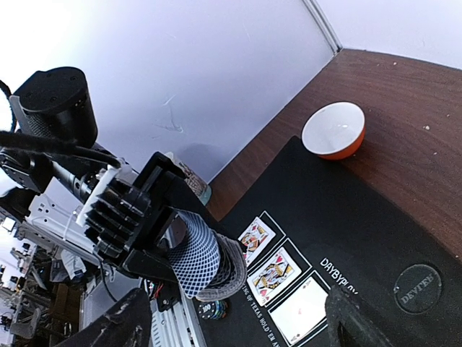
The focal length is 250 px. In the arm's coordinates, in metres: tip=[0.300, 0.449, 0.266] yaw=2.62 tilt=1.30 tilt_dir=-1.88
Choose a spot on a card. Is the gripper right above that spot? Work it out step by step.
Card: at (278, 272)
Where the gripper would land: (361, 333)
Error right in the image ≈ -0.103 m
Error up in the image ≈ 0.123 m
Image right, in the arm's axes = (cos(yaw), sin(yaw)) = (cos(2.62), sin(2.62)) = (-0.867, 0.498)
Image up, in the arm's axes = (-sin(yaw), cos(yaw)) = (-0.498, -0.867)
Move = error right × image right + error up × image up = -0.103 × (-0.867, 0.498) + 0.123 × (-0.498, -0.867) = (0.028, -0.158) m
Goal = tip + move = (0.300, 0.449) + (0.028, -0.158) = (0.328, 0.291) m
Distance to move = √(0.028² + (-0.158)²) = 0.160 m
Lined up (within 0.02 m)? 0.160 ≥ 0.02, so no
